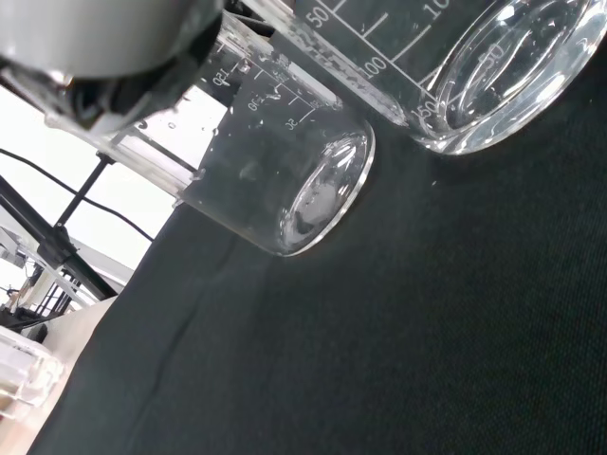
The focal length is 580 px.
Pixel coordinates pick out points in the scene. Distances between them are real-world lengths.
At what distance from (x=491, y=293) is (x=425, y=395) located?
2.5 centimetres

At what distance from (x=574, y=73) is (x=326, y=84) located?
100 mm

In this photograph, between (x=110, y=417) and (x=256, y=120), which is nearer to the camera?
(x=256, y=120)

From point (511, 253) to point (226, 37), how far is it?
0.405 feet

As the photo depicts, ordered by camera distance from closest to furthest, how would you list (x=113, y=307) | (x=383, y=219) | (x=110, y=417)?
(x=383, y=219), (x=110, y=417), (x=113, y=307)

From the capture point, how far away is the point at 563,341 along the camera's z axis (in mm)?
97

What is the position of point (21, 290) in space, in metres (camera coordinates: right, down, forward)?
(-1.429, 0.312, 2.938)

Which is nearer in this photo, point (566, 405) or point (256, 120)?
point (566, 405)

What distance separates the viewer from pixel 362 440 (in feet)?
0.41

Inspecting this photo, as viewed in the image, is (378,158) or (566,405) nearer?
(566,405)

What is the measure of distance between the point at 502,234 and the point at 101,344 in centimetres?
37.0

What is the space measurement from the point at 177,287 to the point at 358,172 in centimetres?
17.2

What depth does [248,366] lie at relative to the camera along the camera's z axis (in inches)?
7.71

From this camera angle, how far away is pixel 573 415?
0.290ft

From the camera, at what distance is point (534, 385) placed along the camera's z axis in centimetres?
9.7

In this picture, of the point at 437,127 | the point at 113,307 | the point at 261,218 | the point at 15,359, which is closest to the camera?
the point at 437,127

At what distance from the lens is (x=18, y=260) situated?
9.454 ft

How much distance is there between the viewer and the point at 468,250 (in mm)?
131

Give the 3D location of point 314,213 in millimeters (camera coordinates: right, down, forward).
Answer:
(3, -6, 215)

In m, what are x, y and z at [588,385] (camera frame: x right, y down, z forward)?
(0.043, 0.024, 0.089)

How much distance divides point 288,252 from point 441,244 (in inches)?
3.31

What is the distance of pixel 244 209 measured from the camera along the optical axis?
0.715ft

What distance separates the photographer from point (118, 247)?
69.78 inches
